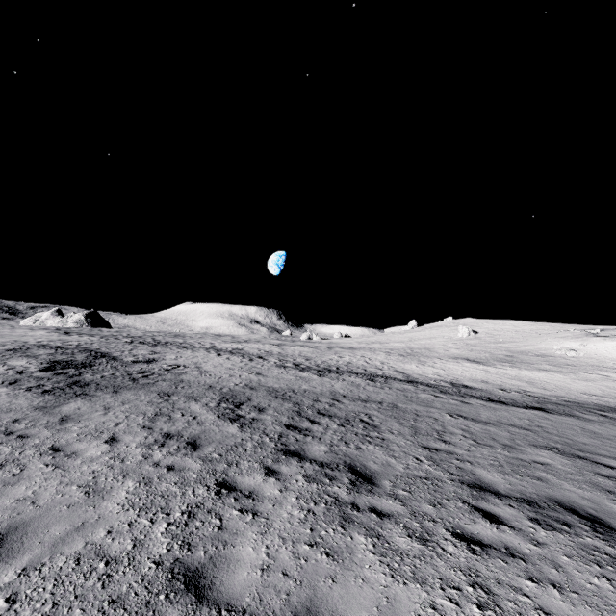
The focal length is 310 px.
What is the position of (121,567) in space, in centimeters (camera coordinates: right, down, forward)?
(-222, 309, 367)

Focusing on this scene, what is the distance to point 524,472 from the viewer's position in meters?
7.54

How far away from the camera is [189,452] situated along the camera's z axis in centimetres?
711

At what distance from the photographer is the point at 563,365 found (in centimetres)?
3309

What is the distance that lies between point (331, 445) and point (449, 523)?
366 centimetres

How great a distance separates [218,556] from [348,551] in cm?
174

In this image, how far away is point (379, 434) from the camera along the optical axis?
9.61 metres

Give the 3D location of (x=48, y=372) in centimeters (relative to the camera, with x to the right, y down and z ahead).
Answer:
(-1294, 324, 1536)

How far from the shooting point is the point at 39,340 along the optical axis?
110 feet

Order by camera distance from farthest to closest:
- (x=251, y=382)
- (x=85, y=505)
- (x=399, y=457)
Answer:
(x=251, y=382) > (x=399, y=457) > (x=85, y=505)

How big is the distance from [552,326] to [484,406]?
56.1 meters

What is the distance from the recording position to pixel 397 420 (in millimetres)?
11547

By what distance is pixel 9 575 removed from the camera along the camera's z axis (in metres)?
3.44

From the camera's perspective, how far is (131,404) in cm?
1077

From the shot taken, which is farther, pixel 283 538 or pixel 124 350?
pixel 124 350

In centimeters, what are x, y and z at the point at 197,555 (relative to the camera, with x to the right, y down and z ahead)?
(-141, 318, 395)

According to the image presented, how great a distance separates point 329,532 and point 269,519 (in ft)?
3.16

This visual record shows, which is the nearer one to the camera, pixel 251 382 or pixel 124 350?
pixel 251 382

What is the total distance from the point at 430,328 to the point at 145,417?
7604 centimetres

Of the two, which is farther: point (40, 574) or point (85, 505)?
point (85, 505)

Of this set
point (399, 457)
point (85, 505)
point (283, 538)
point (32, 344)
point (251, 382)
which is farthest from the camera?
point (32, 344)

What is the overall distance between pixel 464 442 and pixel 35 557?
32.9 feet

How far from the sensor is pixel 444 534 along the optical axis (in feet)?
15.7
